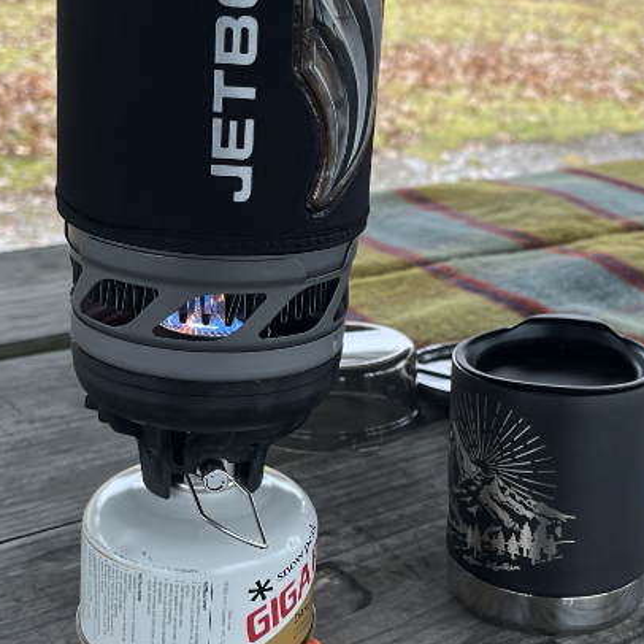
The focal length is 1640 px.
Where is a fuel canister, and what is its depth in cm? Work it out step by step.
Pixel: (199, 578)
Edge pixels: (81, 600), (316, 559)
Span in pixels = sqrt((316 - 81)**2 + (600 - 559)**2) = 239 px
Real span ~ 8.5 cm
Depth = focal length * real span / span in pixels = 1640 * 8.5 / 239 = 58.3 cm
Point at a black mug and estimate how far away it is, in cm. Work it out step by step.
Pixel: (565, 471)
Edge pixels: (536, 630), (590, 319)
Span in pixels = sqrt((590 - 536)**2 + (630 - 319)**2) = 316 px
Real span ~ 12.4 cm
Depth = focal length * real span / span in pixels = 1640 * 12.4 / 316 = 64.4 cm
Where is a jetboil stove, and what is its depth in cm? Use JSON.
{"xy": [211, 207], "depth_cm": 54.0}
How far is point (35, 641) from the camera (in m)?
0.651
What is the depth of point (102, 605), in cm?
58.8
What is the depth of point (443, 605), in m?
0.680
